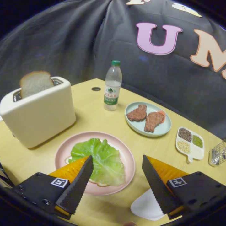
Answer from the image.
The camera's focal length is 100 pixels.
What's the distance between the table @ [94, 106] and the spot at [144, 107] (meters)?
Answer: Roughly 0.235 metres
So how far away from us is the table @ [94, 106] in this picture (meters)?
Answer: Roughly 0.462 metres
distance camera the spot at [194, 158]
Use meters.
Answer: Roughly 0.256 metres
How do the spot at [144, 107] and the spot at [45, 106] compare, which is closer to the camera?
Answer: The spot at [45, 106]
